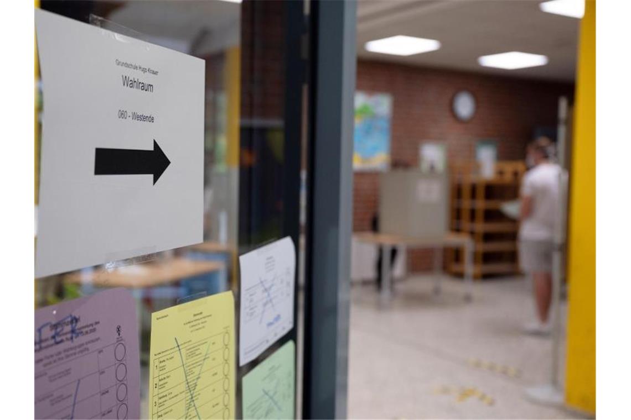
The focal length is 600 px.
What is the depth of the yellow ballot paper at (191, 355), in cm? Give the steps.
Endpoints: (192, 300), (191, 419)
True size ≈ 18.0 cm
Apparent size = √((192 - 191)² + (419 - 300)²) = 119 px
Distance from the camera = focal length · true size / apparent size = 600 · 18.0 / 119 = 90.8 cm
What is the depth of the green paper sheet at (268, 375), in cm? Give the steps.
Endpoints: (289, 340), (289, 419)
True size ≈ 16.7 cm
Apparent size = 419 - 340 = 79 px
Distance from the camera = focal length · true size / apparent size = 600 · 16.7 / 79 = 126.8 cm
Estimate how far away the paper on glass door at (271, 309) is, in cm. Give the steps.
Endpoints: (290, 237), (240, 366)
True size ≈ 27.7 cm
Apparent size = √((290 - 240)² + (366 - 237)²) = 138 px
Distance from the camera = focal length · true size / apparent size = 600 · 27.7 / 138 = 120.4 cm
